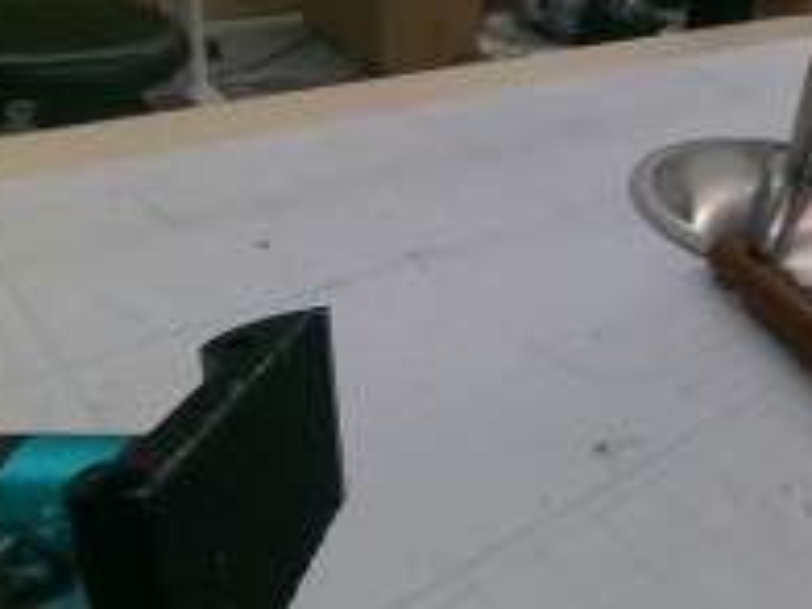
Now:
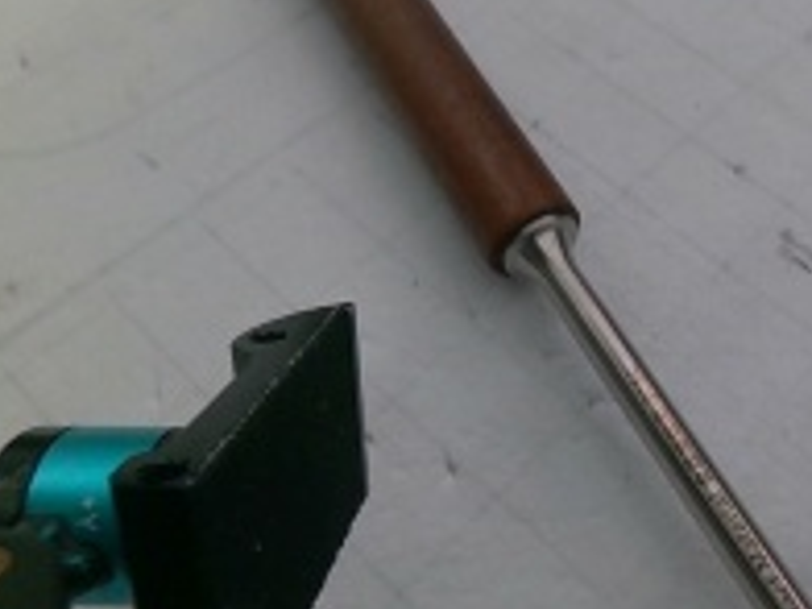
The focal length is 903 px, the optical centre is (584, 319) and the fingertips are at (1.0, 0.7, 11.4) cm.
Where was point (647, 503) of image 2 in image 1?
out of view
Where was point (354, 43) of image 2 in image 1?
[786, 346]
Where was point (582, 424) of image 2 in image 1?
out of view
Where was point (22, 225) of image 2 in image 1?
[627, 412]
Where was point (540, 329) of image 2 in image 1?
out of view
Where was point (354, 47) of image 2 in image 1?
[786, 348]
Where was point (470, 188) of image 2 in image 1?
out of view
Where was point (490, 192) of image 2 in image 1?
out of view
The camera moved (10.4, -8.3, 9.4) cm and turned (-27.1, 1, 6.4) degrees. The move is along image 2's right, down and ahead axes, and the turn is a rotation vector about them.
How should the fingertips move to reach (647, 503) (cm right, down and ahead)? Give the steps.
Match in image 1: out of view, so can't triangulate
Depth ≈ 14.0 cm
Right of the camera = (x - centre x) * depth / focal length = (647 - 584) * 14.0 / 903 = 1.0 cm
Down from the camera = (y - centre y) * depth / focal length = (503 - 319) * 14.0 / 903 = 2.9 cm
Offset = (right, down, depth) - fingertips = (1.0, 2.9, 14.0) - (1.0, 0.7, 11.4) = (0.0, 2.2, 2.6) cm
If I closed now, would that point be between the fingertips? no
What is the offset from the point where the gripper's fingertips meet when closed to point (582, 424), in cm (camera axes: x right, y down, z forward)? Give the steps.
Match in image 1: out of view, so can't triangulate
Depth ≈ 14.6 cm
Right of the camera = (x - centre x) * depth / focal length = (582 - 584) * 14.6 / 903 = 0.0 cm
Down from the camera = (y - centre y) * depth / focal length = (424 - 319) * 14.6 / 903 = 1.7 cm
Offset = (right, down, depth) - fingertips = (0.0, 1.7, 14.6) - (1.0, 0.7, 11.4) = (-1.0, 1.0, 3.2) cm
If I closed now, would that point be between the fingertips? no
